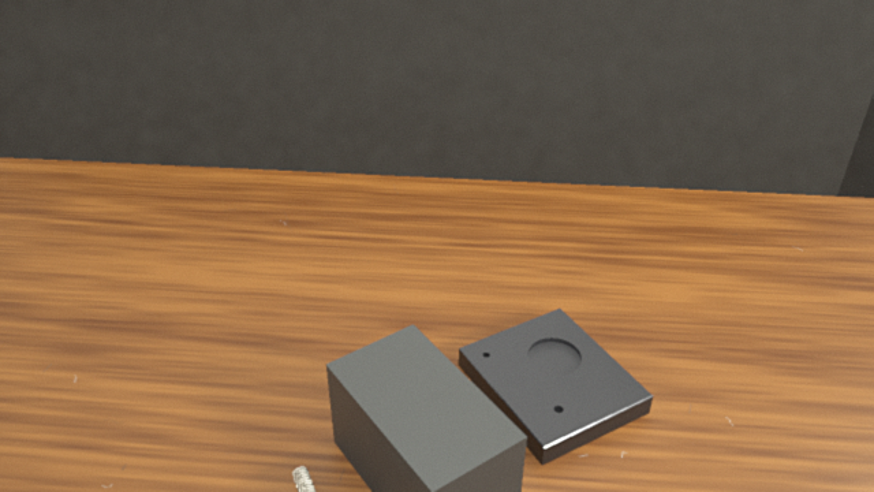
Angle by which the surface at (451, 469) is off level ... 0 deg
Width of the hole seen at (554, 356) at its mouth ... 31 mm
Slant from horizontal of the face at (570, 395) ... 0 deg
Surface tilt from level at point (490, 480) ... 90 deg
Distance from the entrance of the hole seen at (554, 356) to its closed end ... 3 mm
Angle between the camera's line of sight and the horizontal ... 36 deg
